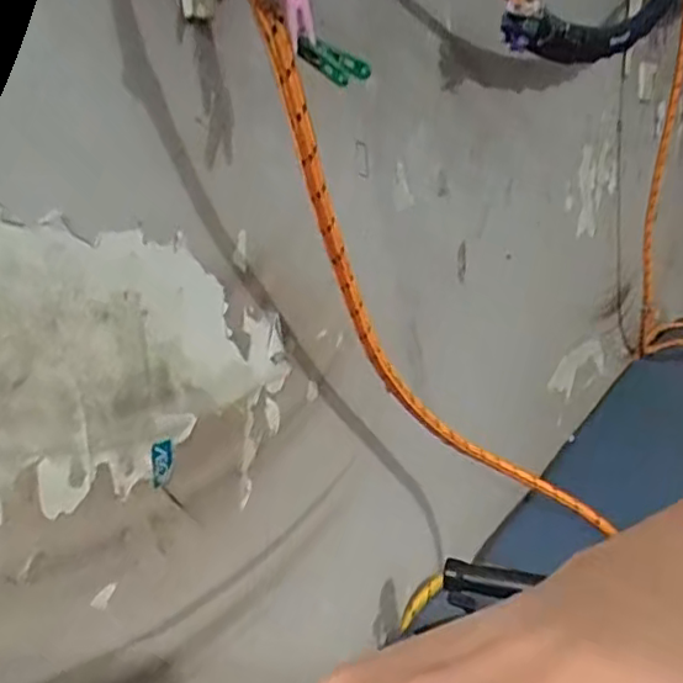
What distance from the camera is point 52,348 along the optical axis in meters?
0.429

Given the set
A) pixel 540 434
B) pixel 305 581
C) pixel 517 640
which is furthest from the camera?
pixel 540 434

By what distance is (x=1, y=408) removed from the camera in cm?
40.6

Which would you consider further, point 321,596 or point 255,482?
point 321,596

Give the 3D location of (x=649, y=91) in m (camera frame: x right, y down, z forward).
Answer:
(0.704, -0.571, 1.657)

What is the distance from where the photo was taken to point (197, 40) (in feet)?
1.646

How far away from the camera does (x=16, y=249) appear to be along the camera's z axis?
403 millimetres

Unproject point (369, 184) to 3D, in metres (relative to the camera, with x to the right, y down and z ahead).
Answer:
(0.027, -0.151, 0.698)

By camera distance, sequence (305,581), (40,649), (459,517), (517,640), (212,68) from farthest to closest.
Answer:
(459,517)
(305,581)
(212,68)
(40,649)
(517,640)

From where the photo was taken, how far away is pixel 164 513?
520 millimetres

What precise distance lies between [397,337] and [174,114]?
413 millimetres

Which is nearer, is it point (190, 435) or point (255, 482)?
point (190, 435)

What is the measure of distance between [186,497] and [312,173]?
252 millimetres

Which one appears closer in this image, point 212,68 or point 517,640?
point 517,640

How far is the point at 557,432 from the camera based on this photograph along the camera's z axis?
4.307 feet

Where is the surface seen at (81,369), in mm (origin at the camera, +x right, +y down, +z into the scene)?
(-160, 17, 447)

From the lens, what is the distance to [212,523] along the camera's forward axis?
56.6cm

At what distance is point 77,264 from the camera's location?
437 millimetres

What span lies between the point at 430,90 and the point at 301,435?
0.426 metres

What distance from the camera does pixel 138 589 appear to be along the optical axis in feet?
1.663

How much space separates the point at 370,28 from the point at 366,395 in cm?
37.5

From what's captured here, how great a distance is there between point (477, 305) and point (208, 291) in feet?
1.786

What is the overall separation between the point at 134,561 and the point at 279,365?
19.3 cm
